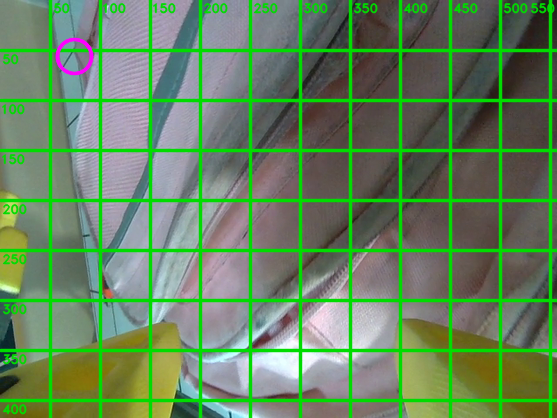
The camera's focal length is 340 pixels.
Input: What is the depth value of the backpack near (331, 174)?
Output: 10.6 cm.
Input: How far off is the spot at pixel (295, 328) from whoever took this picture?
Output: 12.6 cm.
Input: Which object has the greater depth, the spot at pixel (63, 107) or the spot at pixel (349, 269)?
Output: The spot at pixel (63, 107).
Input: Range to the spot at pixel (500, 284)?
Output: 8.9 cm.
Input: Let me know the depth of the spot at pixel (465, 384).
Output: 5.9 cm.
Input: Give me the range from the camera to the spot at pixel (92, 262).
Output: 59.4 cm.
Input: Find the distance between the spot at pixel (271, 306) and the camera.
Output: 12.4 cm.
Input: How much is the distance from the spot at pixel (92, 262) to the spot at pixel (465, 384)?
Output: 64.4 cm.
